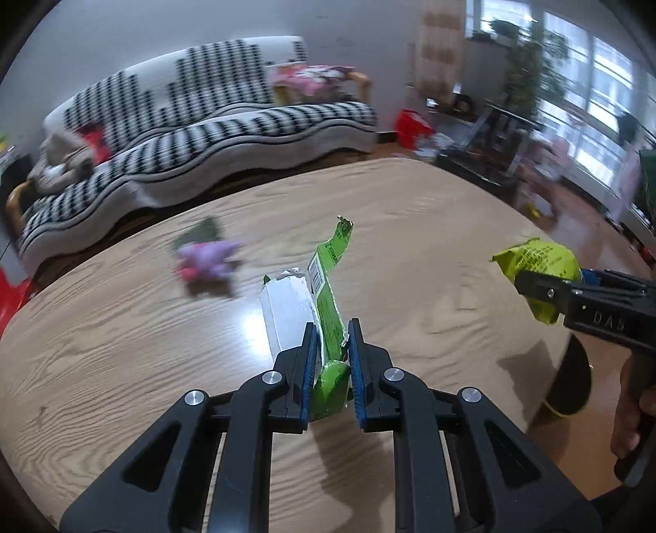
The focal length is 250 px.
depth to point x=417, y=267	296 mm
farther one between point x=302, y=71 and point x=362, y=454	point x=302, y=71
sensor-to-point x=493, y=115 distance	1040 mm
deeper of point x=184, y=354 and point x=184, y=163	point x=184, y=163
